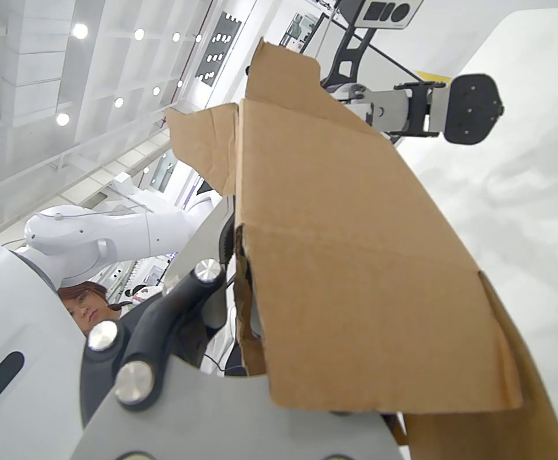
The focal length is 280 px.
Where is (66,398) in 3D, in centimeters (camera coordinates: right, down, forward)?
(-25.5, 20.5, 31.7)

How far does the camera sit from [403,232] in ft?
0.26

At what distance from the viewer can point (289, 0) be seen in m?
4.86

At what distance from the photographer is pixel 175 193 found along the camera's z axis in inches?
232.23

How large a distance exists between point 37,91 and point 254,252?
5.51m

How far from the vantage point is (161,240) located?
51.3 centimetres

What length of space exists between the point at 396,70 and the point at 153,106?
6.46 metres

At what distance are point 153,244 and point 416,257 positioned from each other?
1.682 ft

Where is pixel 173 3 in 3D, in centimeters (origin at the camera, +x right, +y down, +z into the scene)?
(-205.3, -445.3, 457.4)

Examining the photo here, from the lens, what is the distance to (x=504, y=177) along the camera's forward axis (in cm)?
32.2

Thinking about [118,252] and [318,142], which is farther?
[118,252]

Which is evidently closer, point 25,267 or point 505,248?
point 505,248

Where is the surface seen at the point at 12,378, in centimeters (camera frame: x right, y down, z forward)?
(-28.5, 16.4, 26.9)

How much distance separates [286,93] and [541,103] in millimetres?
369

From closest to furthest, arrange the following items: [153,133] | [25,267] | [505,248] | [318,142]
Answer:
1. [318,142]
2. [505,248]
3. [25,267]
4. [153,133]

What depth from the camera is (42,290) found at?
0.34 metres

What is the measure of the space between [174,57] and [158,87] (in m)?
0.80

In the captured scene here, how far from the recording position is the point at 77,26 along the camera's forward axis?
341.1cm

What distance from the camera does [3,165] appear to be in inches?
144.16

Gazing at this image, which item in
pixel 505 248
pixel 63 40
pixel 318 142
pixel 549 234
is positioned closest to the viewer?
pixel 318 142

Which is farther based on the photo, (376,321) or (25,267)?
(25,267)

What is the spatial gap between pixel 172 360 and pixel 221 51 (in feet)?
23.70

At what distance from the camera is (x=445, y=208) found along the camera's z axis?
38.6 cm
